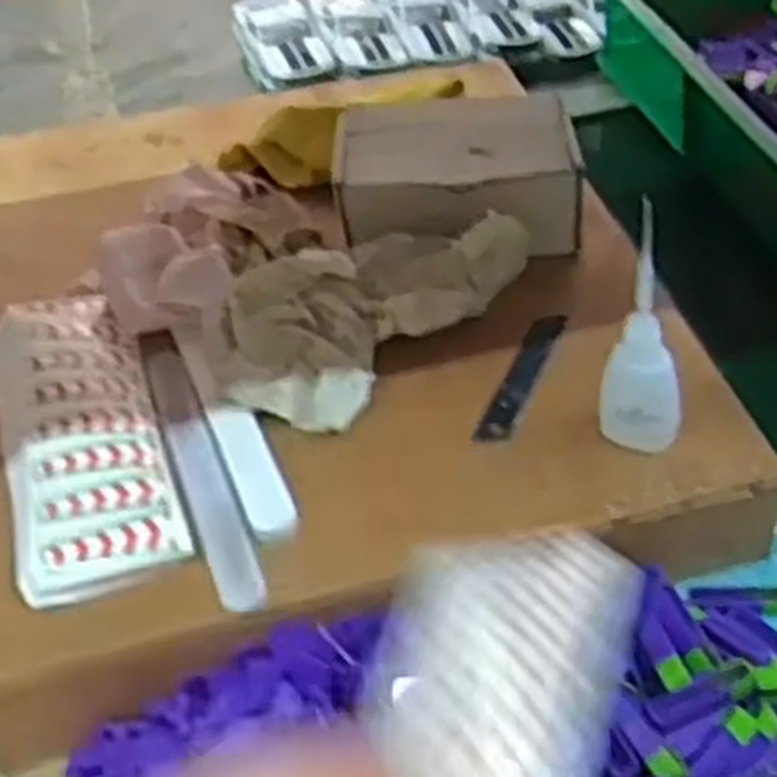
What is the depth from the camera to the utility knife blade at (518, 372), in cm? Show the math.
Opposite edges: (552, 315), (488, 442)
Real size across the line of sight ~ 6.8 cm
Apparent size = sqrt((552 - 488)**2 + (442 - 315)**2) = 142 px
Focal length ~ 1130 px
Depth = focal length * real size / apparent size = 1130 * 6.8 / 142 = 54.1 cm
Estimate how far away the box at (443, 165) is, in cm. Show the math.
Opposite edges: (331, 178), (584, 178)
Real size across the line of sight ~ 13.8 cm
Apparent size = 584 - 331 = 253 px
Depth = focal length * real size / apparent size = 1130 * 13.8 / 253 = 61.6 cm
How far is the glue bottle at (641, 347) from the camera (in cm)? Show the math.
Opposite edges: (644, 196), (644, 453)
Real size across the line of sight ~ 10.8 cm
Apparent size = 453 - 196 = 257 px
Depth = focal length * real size / apparent size = 1130 * 10.8 / 257 = 47.5 cm
